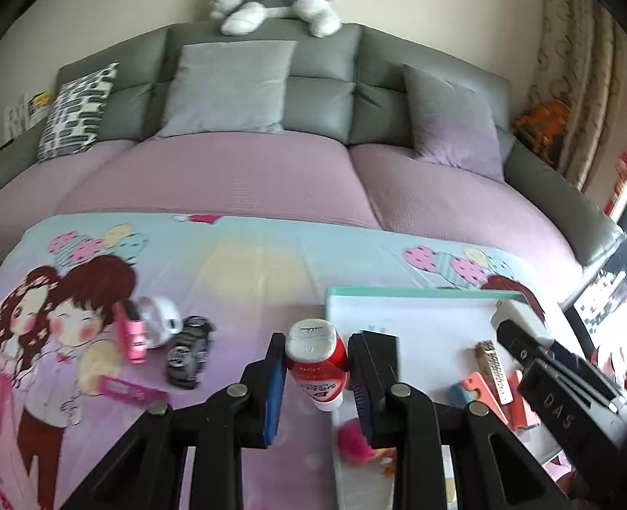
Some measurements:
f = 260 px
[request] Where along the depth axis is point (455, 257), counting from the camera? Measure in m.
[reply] Somewhere near 0.381 m.
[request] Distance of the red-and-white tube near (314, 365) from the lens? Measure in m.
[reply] 0.096 m or so.
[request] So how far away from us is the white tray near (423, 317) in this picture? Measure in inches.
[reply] Its depth is about 11.0 in.
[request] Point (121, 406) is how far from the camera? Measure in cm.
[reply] It's 16.2 cm away.
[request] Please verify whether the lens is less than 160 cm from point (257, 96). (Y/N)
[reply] Y
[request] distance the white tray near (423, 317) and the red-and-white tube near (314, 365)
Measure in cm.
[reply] Just about 22.4 cm.
